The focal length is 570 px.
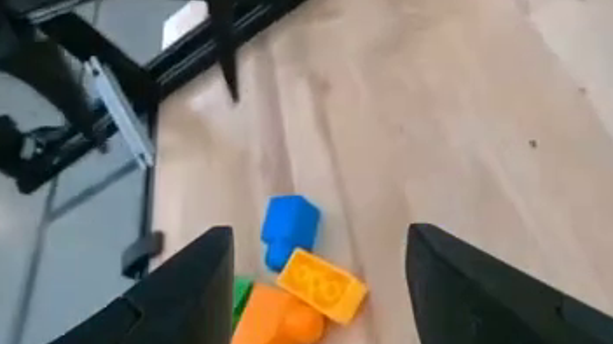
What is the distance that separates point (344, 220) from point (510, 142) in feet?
0.452

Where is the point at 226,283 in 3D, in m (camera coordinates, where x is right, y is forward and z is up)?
(-0.013, 0.090, -0.018)

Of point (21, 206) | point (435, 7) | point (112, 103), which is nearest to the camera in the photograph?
point (435, 7)

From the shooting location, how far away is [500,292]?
77mm

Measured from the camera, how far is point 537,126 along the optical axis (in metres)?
0.402

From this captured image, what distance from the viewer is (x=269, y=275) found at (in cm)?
47.5

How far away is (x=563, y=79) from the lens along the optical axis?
1.341ft

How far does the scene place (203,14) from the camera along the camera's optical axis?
0.767 metres

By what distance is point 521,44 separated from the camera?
446 mm

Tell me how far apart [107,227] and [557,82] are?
81.64 inches

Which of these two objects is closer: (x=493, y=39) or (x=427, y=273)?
(x=427, y=273)

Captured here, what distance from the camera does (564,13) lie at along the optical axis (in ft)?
1.432

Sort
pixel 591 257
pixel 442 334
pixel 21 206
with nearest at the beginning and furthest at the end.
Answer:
pixel 442 334
pixel 591 257
pixel 21 206

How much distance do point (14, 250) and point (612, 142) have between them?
2.747 meters

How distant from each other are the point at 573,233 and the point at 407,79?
20.0 centimetres

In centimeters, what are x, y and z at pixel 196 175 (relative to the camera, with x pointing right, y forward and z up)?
(-12.1, 60.8, -0.3)

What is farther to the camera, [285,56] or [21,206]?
[21,206]

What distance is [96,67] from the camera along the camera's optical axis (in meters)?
0.667

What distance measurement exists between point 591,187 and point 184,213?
0.380m

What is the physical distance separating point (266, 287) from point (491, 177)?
18.2 centimetres

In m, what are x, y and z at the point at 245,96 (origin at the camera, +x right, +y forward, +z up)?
(-0.070, 0.629, 0.085)

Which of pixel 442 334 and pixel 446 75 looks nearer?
pixel 442 334

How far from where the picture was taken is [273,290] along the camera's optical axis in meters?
0.425
